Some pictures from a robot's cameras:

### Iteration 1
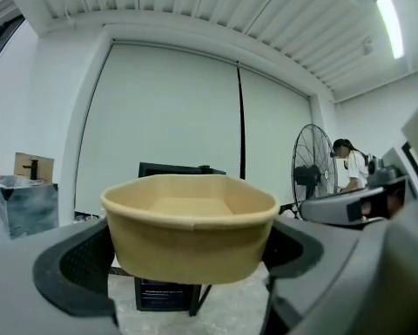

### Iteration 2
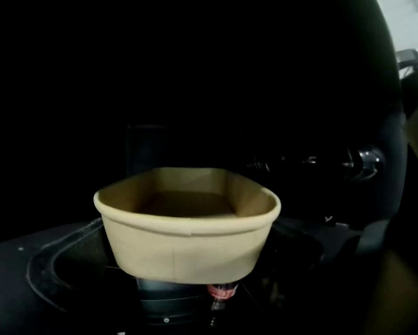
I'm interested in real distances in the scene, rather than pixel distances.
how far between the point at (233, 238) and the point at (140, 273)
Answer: Close to 6 centimeters.
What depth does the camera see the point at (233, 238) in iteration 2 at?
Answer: It's 6 centimeters away.
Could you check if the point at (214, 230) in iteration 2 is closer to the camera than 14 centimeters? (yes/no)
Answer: Yes.
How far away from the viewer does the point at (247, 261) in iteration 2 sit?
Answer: About 7 centimeters.
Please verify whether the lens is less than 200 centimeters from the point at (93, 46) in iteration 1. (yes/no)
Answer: Yes.
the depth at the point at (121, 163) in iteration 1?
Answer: Approximately 107 centimeters.
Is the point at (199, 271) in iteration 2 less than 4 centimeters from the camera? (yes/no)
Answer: No.
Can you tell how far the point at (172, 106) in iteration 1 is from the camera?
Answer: It's 125 centimeters away.
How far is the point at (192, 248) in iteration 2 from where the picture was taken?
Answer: 6 centimeters, roughly.
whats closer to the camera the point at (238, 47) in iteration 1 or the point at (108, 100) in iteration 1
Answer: The nearer one is the point at (108, 100) in iteration 1.
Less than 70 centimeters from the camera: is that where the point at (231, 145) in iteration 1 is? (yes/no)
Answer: No.
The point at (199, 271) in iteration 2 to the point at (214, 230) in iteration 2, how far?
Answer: Roughly 3 centimeters in a straight line.
